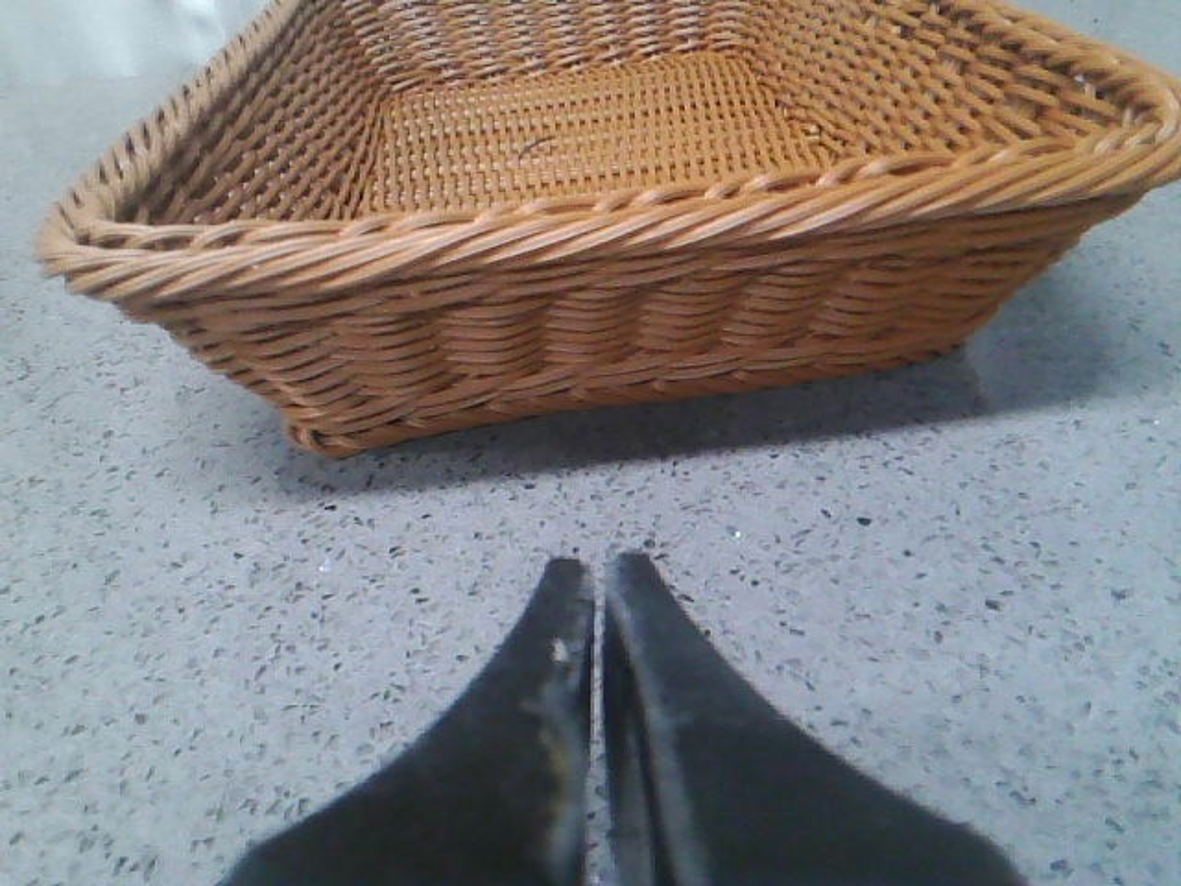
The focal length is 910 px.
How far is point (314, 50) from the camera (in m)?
0.360
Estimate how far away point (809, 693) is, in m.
0.160
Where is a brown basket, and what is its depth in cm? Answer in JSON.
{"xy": [506, 253], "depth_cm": 16.3}
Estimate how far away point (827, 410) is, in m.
0.225
